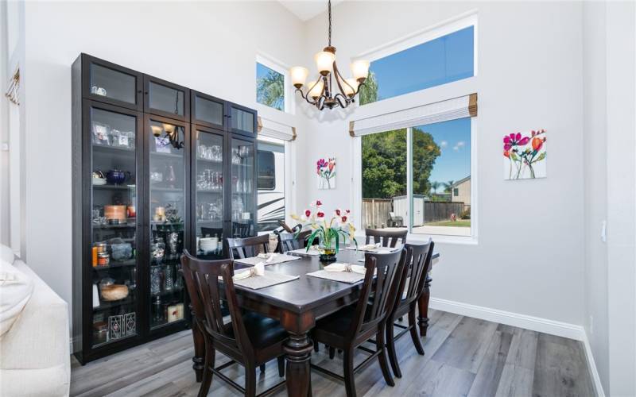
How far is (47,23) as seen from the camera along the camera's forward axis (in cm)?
243

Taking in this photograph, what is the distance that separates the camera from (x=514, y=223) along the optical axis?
3.07 m

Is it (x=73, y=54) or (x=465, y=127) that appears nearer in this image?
(x=73, y=54)

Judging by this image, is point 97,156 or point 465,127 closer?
point 97,156

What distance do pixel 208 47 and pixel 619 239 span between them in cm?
394

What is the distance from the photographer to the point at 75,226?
245 cm

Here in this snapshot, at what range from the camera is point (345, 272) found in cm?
205

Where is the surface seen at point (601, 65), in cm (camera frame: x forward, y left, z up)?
(184, -169, 79)

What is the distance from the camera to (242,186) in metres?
3.54

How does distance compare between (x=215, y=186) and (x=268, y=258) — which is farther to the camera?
(x=215, y=186)

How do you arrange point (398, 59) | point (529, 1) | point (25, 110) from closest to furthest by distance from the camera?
point (25, 110), point (529, 1), point (398, 59)

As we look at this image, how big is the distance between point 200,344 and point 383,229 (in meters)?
2.75

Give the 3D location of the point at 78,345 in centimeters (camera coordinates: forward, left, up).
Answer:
(237, 184, -113)

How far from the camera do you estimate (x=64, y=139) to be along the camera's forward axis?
2500 mm

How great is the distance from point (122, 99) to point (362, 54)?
3.07 meters

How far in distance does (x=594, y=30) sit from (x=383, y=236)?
2.28 metres

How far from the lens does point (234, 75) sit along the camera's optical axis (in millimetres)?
3834

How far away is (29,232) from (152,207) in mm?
844

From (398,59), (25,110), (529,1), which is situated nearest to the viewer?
(25,110)

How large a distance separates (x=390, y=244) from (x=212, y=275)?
210 centimetres

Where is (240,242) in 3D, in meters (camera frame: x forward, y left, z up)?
(2.61, 0.65, -0.37)

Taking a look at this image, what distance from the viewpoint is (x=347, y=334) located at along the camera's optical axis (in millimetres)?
1809

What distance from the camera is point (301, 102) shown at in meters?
4.76
